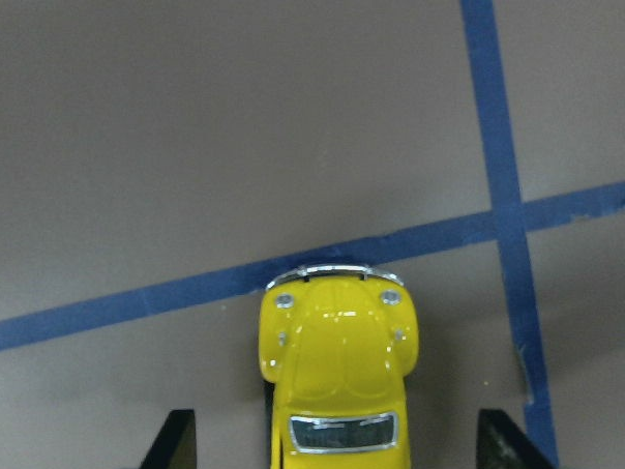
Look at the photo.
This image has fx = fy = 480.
Up/down to aim the fingers at the car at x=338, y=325 (camera frame) ... up
